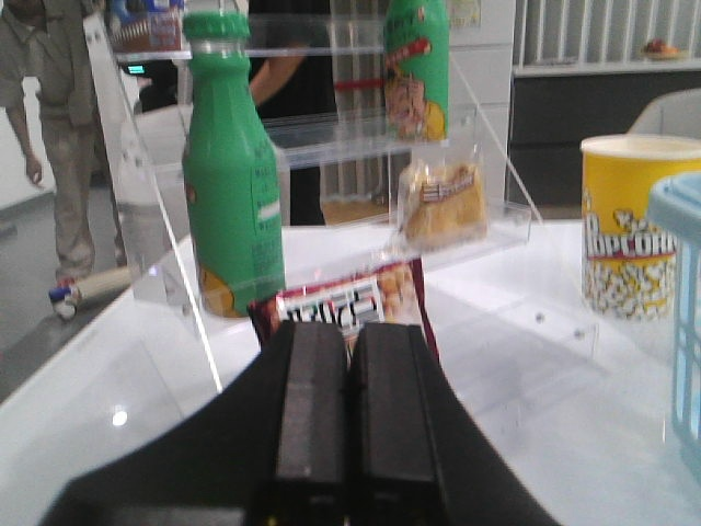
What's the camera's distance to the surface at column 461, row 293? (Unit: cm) 66.7
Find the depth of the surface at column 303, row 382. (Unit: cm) 9.1
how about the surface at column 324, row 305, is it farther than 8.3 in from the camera yes
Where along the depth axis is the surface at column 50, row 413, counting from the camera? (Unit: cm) 46.3
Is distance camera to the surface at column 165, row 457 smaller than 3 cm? no
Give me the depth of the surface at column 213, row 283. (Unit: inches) 15.1
